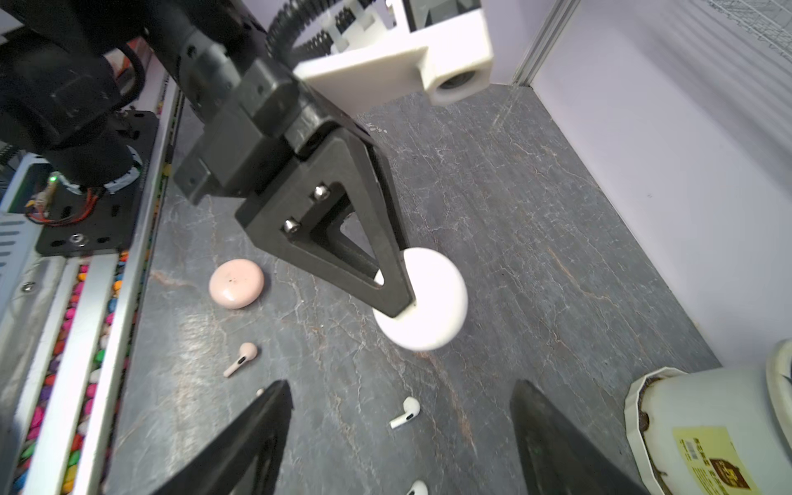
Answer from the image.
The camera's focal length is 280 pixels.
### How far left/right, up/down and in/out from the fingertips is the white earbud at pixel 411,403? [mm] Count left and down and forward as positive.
(-11, 169, 117)

